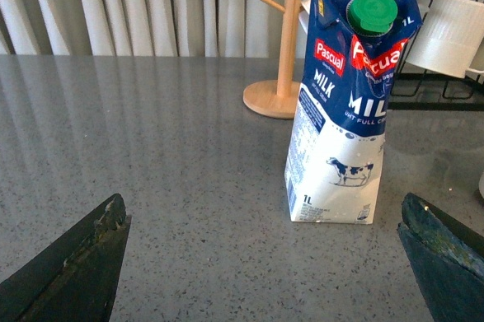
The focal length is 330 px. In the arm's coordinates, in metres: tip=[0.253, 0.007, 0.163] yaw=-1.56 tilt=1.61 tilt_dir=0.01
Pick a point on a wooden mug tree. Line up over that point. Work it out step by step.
Wooden mug tree: pixel (273, 99)
Where the gripper would land: below the image
Gap right in the image ≈ 0.065 m
Gap up in the image ≈ 0.393 m
Image right, in the arm's axes = (cos(yaw), sin(yaw)) = (cos(-1.56), sin(-1.56)) = (0.011, -1.000)
Image up, in the arm's axes = (-sin(yaw), cos(yaw)) = (1.000, 0.011)
Move = gap right * image right + gap up * image up = 0.065 * (0.011, -1.000) + 0.393 * (1.000, 0.011) = (0.394, -0.061) m
Goal = tip + move = (0.253, 0.007) + (0.394, -0.061) = (0.647, -0.054) m
Length of the move = sqrt(0.394^2 + (-0.061)^2) = 0.399 m
Already lined up (within 0.02 m)? 0.399 >= 0.02, so no
